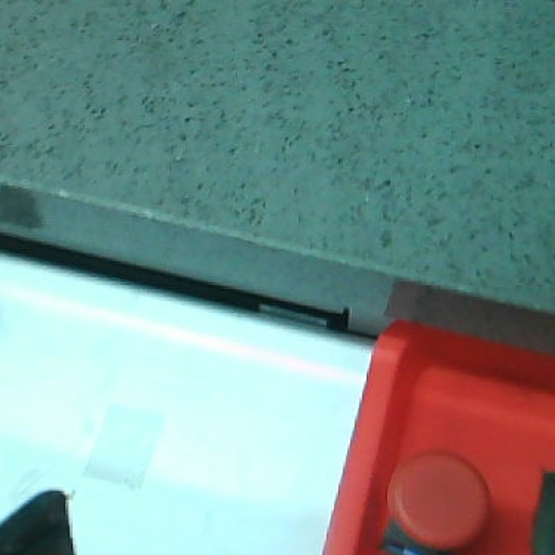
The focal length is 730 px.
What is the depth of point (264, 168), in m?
0.326
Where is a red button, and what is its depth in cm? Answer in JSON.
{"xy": [439, 497], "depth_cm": 28.0}
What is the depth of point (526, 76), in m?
0.344
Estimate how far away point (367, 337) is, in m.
0.398
